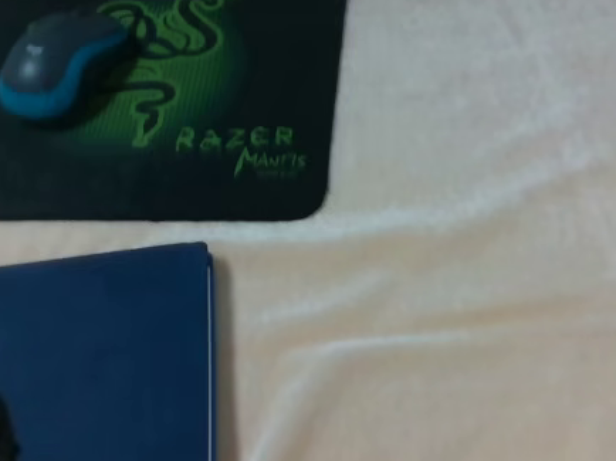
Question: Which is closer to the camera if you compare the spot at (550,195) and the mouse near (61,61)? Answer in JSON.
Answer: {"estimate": "spot at (550,195)"}

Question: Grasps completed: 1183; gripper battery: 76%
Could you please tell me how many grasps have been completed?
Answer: 1183 grasps have been completed.

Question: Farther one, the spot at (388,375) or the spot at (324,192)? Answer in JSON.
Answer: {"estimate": "spot at (324,192)"}

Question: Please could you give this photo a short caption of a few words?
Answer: Mouse, mat and blue book on pale fabric

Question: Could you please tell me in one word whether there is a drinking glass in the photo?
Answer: No

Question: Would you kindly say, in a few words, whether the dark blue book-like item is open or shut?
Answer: It is shut

